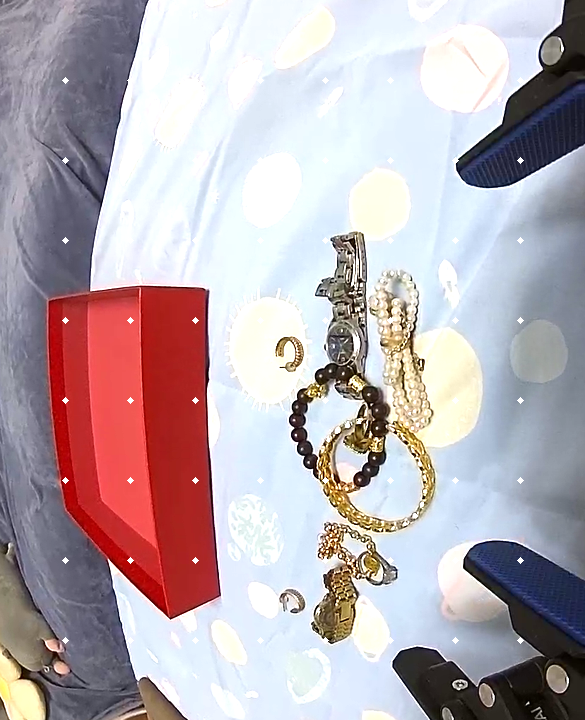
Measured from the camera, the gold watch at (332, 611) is 21.3 centimetres away.
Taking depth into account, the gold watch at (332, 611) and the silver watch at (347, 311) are 16.4 centimetres apart.
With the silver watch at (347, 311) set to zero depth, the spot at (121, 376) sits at 18.5 centimetres.
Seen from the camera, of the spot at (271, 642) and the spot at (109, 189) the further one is the spot at (109, 189).
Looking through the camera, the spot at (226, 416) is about 28.1 centimetres away.
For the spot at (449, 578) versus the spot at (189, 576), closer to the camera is the spot at (449, 578).
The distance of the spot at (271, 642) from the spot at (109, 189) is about 44.7 centimetres.
